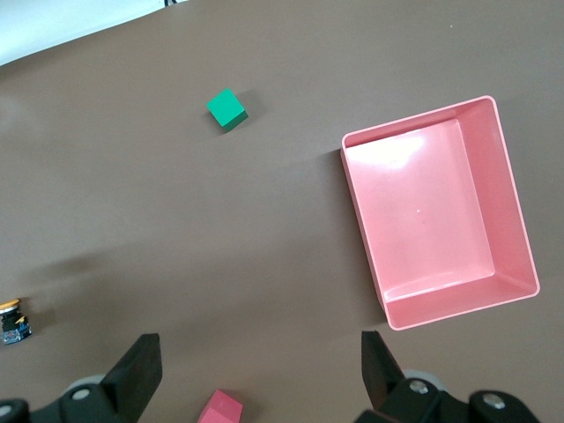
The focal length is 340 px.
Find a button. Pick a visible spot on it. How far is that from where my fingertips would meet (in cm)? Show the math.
Where the fingertips would meet: at (261, 337), depth ~ 16.4 cm
Button: at (13, 324), depth ~ 64.2 cm
Forward = object depth - fingertip depth = 64.2 - 16.4 = 47.8 cm
Right of the fingertips ~ -50.3 cm
Down from the fingertips ~ 15.3 cm
Straight-line distance = sqrt(forward**2 + right**2 + down**2) = sqrt(47.8**2 + (-50.3)**2 + 15.3**2) = 71.1 cm
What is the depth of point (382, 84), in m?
0.611
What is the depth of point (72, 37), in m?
0.623
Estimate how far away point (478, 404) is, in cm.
9.4
